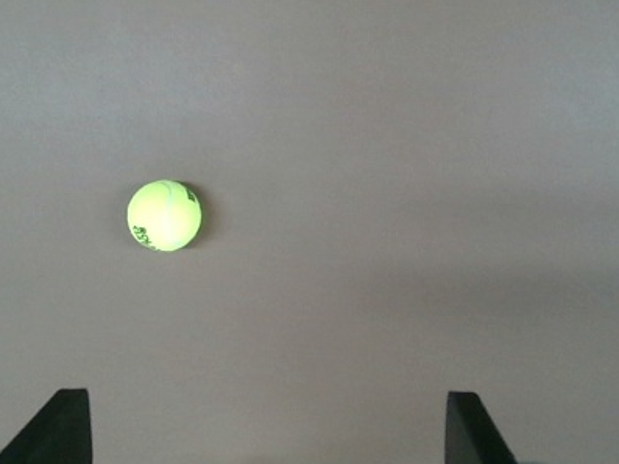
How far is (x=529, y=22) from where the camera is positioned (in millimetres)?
575

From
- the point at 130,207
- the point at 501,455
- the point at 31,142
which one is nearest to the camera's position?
the point at 501,455

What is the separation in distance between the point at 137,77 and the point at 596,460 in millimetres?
616

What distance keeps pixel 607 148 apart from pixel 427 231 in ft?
0.638

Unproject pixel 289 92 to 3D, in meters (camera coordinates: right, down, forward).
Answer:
(-0.020, -0.138, 0.589)

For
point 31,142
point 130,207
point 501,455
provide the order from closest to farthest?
point 501,455 < point 130,207 < point 31,142

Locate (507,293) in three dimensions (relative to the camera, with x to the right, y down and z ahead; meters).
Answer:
(0.201, 0.062, 0.618)

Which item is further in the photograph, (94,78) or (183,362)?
(183,362)

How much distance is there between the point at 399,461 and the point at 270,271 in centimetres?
24.4

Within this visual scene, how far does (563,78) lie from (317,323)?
0.345m

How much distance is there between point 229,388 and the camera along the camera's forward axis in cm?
63.9

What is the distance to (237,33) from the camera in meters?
0.581

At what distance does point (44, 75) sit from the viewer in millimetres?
590

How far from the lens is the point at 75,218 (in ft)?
2.010

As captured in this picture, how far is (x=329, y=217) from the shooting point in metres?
0.608

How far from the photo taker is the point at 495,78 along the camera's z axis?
584 mm

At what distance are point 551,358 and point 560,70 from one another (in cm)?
29.2

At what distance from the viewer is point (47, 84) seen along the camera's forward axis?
59.1 cm

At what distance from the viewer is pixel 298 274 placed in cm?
61.8

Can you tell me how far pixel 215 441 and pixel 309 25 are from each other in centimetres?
43.9

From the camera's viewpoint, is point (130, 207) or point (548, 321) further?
point (548, 321)

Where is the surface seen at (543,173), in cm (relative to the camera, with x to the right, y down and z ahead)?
(23.2, -5.8, 59.8)
